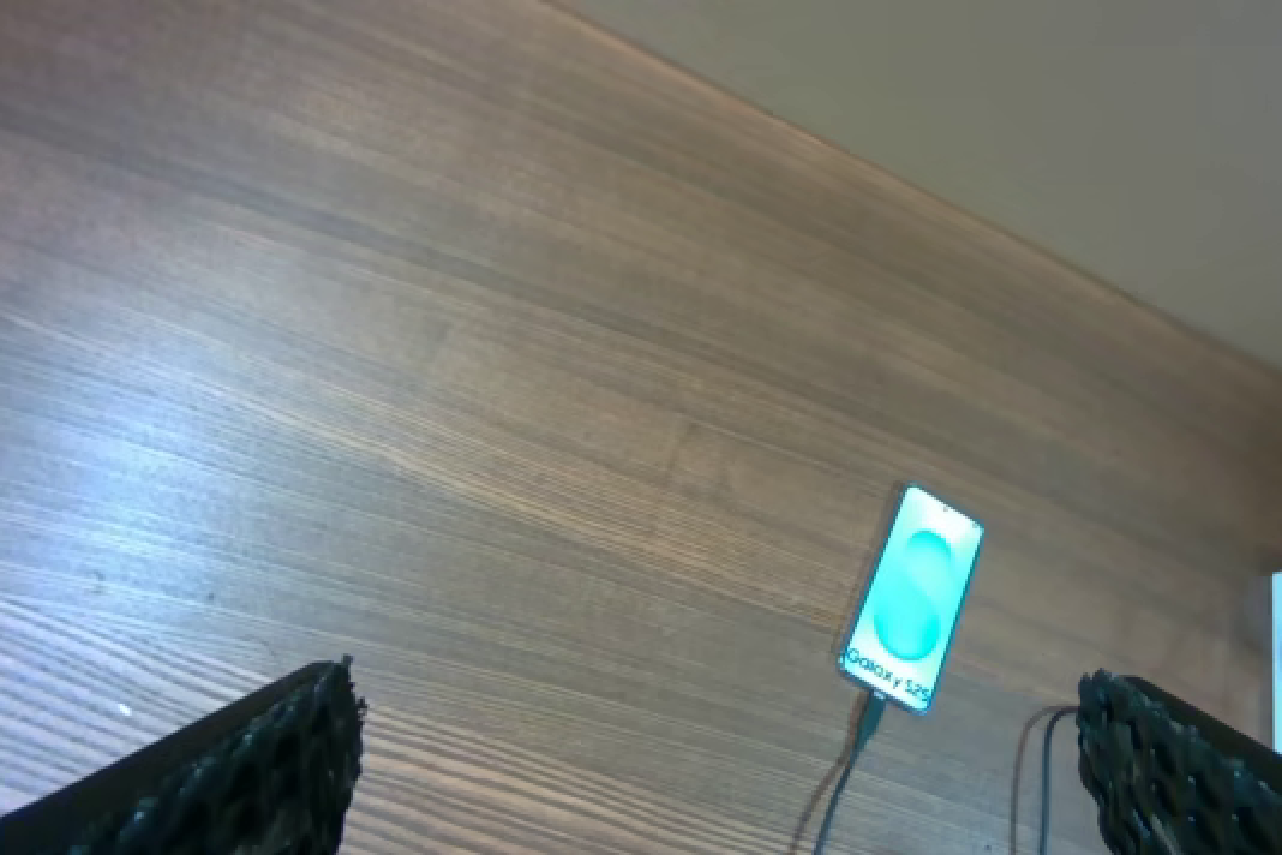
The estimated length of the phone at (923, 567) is 14.4 cm.
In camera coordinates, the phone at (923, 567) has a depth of 54.8 cm.
